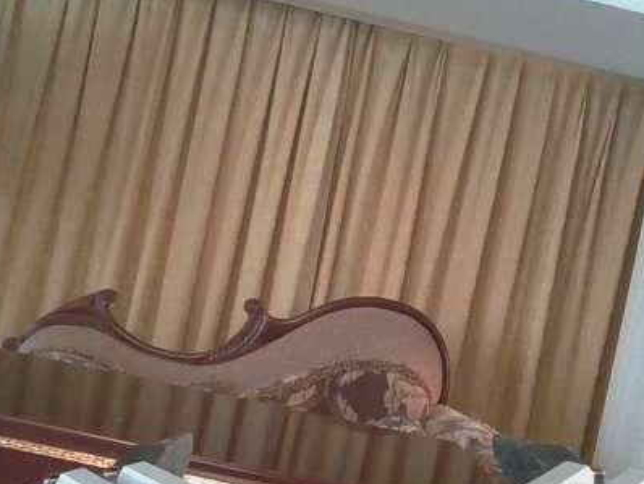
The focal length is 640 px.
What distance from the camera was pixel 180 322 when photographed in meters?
2.953

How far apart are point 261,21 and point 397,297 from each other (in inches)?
57.71

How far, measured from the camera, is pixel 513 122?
3190mm

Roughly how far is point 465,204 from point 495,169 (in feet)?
0.756

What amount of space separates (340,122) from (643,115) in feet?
4.983

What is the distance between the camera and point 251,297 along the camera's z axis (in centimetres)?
295.9

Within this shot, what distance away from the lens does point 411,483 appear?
93.4 centimetres

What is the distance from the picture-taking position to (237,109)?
10.099 ft

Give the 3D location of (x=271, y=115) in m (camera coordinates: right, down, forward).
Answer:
(-0.243, -0.597, 3.076)

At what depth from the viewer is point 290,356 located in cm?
240.6

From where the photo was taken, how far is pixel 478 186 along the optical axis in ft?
10.267

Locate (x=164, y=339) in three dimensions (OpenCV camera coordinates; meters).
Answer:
(-0.742, 0.457, 2.939)

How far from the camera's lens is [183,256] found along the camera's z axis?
2.980m

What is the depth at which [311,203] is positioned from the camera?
3.010 meters

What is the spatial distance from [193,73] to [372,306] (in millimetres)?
1449

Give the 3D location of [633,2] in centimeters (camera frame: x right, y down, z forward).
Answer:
(111.8, -85.6, 235.4)

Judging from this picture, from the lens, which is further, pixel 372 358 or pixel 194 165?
pixel 194 165

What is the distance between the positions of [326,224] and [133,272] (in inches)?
37.24

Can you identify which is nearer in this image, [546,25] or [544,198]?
[546,25]

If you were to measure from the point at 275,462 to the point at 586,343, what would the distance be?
2630mm
